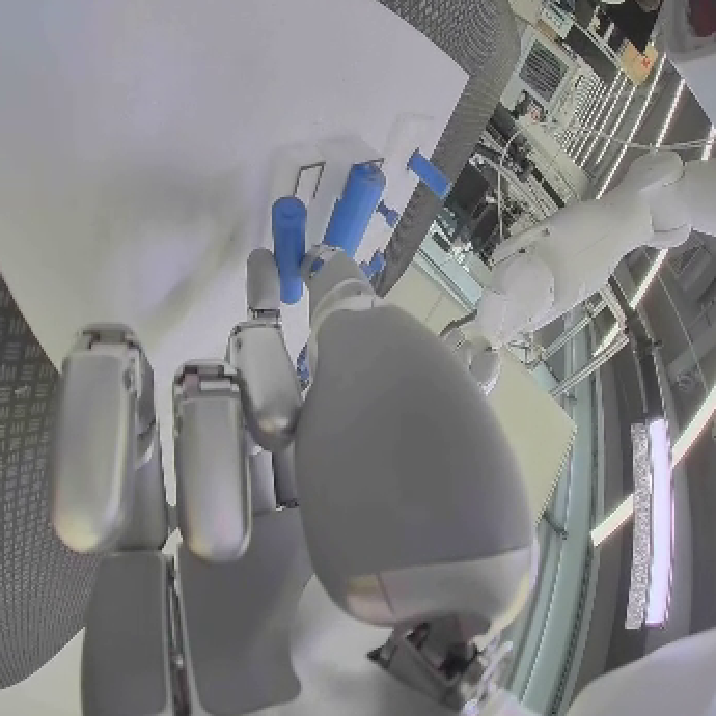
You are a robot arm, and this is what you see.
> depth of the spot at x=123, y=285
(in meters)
0.082
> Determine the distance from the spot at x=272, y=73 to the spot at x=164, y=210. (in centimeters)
5.9
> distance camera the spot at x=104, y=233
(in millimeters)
64
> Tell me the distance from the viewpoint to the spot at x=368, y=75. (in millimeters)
126
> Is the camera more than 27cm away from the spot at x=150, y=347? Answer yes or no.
No
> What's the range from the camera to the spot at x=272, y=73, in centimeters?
8.2
